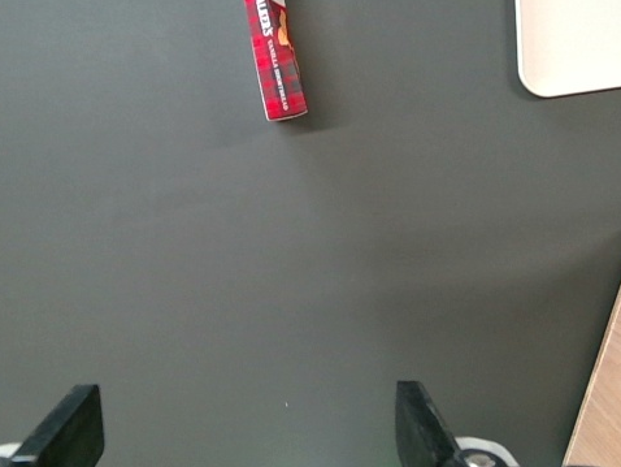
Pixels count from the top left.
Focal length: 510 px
(1) Could you estimate how far the surface at [156, 225] is from the camera?
Solution: 618 millimetres
(2) For the log: distance between the surface at [35, 409] and the surface at [156, 225]?
Solution: 316 millimetres
(3) Looking at this photo, what's the depth of the surface at [270, 429]?
Solution: 681 millimetres
(4) Find the distance between the surface at [157, 199] and the surface at [376, 437].
Solution: 425 millimetres
(5) please estimate depth for the surface at [35, 409]
Solution: 672 millimetres
(6) Camera-to-surface at [282, 130] range?
Solution: 595 millimetres
(7) Is it more than 270 millimetres from the camera to the surface at [157, 199]? Yes or no?
Solution: Yes
